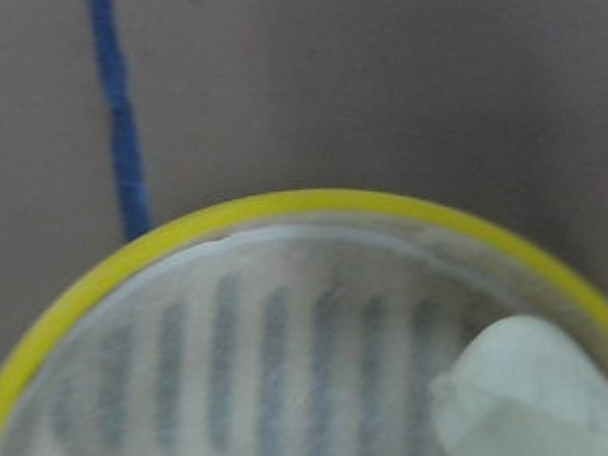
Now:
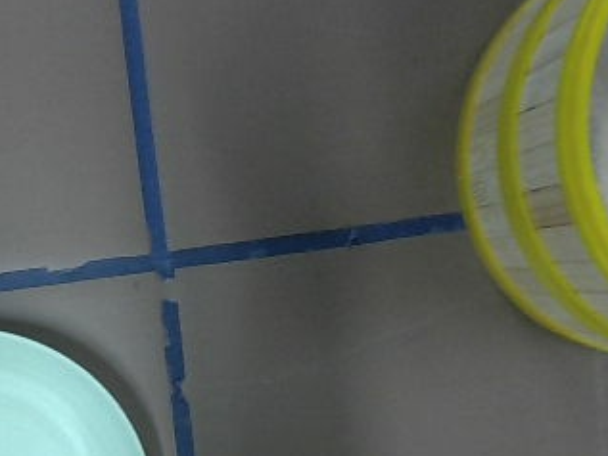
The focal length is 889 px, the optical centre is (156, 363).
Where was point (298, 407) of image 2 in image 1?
out of view
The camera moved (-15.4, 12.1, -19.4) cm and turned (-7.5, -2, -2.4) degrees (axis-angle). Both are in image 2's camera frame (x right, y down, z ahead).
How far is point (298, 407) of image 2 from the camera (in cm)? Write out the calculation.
Same point in image 1: out of view, so can't triangulate
Depth: about 50.5 cm
